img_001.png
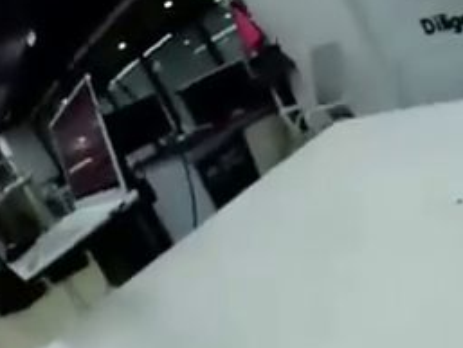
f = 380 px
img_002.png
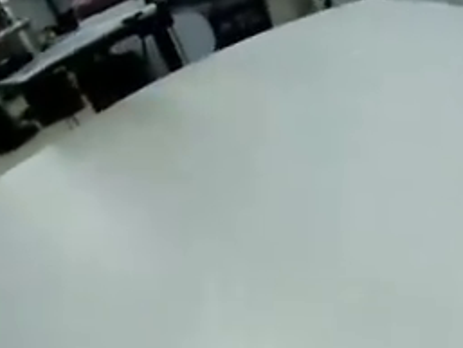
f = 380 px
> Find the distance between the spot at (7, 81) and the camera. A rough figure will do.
612 mm
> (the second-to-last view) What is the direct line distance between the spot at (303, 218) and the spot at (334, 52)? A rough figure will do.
1999 mm
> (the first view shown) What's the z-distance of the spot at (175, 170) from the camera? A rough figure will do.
2278 mm
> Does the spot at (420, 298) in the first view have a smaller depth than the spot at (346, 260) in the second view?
No
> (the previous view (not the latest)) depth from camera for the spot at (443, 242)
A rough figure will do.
367 mm
